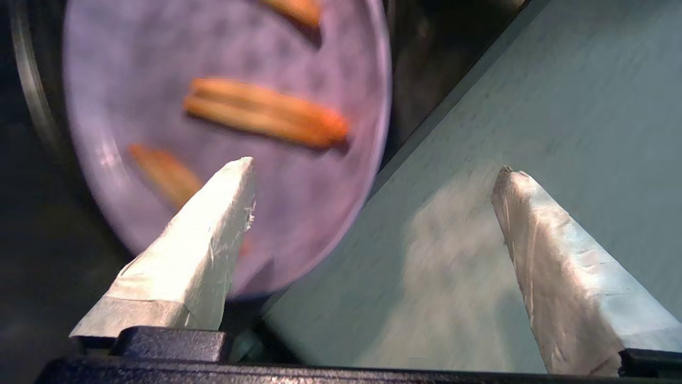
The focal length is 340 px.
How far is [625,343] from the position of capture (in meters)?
0.064

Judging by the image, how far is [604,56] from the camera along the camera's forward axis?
157 mm

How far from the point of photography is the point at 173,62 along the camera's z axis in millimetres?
201

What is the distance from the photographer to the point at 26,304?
232 mm

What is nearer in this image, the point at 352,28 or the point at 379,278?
the point at 352,28

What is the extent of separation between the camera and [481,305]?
21.0cm

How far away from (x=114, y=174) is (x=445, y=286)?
0.727 feet

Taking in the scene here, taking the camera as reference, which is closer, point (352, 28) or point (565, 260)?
point (565, 260)

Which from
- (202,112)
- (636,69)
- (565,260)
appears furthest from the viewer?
(202,112)

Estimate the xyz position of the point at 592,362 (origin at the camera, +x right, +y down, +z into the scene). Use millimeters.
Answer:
(53, 36, 72)

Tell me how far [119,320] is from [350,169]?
0.112 meters

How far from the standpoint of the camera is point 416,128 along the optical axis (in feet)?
0.511

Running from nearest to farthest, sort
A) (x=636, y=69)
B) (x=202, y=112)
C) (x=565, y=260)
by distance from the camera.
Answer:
(x=565, y=260) < (x=636, y=69) < (x=202, y=112)

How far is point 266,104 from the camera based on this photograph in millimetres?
177

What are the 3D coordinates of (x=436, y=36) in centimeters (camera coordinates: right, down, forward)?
(4.0, -6.7, 14.5)

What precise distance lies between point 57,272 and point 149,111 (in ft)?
0.466

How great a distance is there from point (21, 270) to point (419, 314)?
28.1 centimetres

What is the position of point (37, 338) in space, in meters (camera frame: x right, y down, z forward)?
(-0.201, 0.096, 0.224)

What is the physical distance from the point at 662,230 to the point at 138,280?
0.688ft

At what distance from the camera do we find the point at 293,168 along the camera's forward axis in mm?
181

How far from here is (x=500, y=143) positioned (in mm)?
190

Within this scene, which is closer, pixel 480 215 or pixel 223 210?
pixel 223 210

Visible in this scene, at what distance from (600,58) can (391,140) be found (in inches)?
4.10
